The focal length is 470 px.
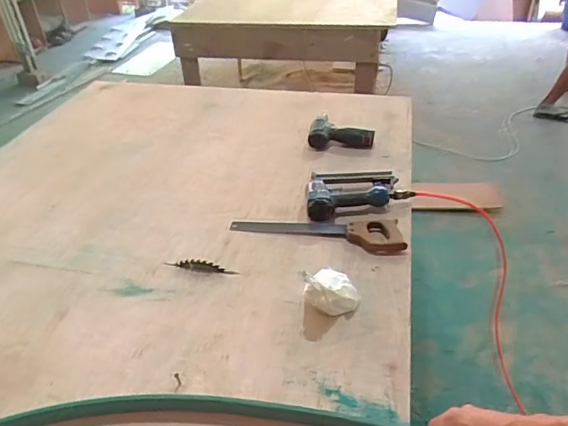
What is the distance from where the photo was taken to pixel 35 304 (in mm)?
907

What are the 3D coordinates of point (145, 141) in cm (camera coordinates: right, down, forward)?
(-43.5, -22.7, 147.5)

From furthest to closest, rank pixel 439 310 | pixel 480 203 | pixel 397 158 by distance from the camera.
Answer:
1. pixel 480 203
2. pixel 439 310
3. pixel 397 158

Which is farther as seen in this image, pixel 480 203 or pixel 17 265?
pixel 480 203

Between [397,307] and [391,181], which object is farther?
[391,181]

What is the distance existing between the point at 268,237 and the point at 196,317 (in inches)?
9.87

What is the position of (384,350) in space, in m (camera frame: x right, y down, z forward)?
(0.169, 0.230, 0.787)

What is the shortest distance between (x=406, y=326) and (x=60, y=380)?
1.894ft

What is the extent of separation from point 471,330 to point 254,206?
1073 mm

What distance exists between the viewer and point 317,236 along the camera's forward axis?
3.359 feet

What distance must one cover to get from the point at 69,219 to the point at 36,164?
341 mm

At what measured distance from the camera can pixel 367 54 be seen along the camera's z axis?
2.341 m

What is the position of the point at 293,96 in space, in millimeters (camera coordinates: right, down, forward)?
(32, -385, 1544)

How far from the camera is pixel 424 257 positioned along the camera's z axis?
6.632 ft

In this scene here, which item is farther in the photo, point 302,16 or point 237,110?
point 302,16

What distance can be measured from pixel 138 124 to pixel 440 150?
178.6cm

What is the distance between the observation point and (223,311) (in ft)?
2.877

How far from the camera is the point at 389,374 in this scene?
2.465 ft

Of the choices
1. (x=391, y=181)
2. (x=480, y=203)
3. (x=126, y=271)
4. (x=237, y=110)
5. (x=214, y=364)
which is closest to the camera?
(x=214, y=364)

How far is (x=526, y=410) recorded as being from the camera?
59.20 inches

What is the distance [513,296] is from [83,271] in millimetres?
1574

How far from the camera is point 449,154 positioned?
2.662 m

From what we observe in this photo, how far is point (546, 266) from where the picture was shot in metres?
1.955
